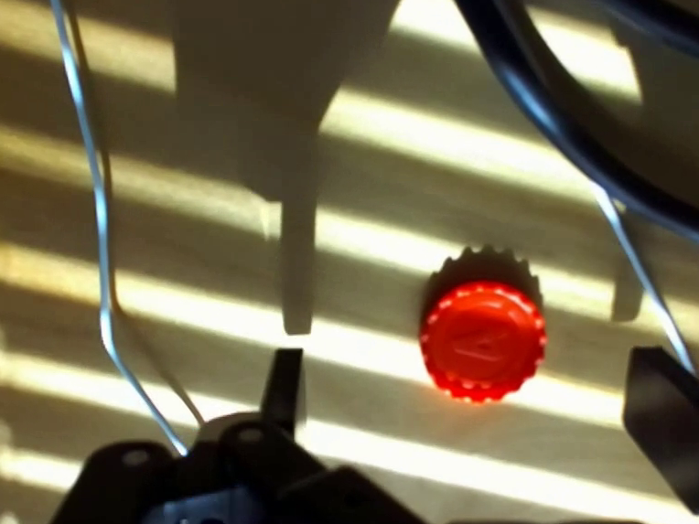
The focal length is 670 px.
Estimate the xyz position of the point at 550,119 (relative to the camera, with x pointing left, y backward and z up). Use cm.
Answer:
(-4.5, -15.2, 3.2)

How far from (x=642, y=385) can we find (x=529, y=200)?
5.0 cm

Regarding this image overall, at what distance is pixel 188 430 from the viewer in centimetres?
17.5

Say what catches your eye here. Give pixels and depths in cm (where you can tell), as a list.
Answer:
- coiled black cable (542, 115)
- thin silvery wire (101, 208)
- ridged red-orange cap (485, 341): 16.5 cm

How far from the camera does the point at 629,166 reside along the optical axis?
0.529 ft

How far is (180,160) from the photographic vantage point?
0.158 m

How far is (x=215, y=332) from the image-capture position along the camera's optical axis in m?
0.169

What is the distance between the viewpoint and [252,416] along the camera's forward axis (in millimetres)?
121

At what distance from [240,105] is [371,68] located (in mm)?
31

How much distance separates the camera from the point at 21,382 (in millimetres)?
170

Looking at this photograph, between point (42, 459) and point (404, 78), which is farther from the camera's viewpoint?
point (42, 459)

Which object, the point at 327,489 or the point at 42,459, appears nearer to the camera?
the point at 327,489

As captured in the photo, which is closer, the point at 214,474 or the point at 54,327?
the point at 214,474

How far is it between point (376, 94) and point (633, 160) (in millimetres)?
63

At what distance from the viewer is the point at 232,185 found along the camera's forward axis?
16.0 centimetres

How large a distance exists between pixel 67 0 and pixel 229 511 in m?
0.114

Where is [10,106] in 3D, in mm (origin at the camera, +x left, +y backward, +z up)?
(77, -154, 35)

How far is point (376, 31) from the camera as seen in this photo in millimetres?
153
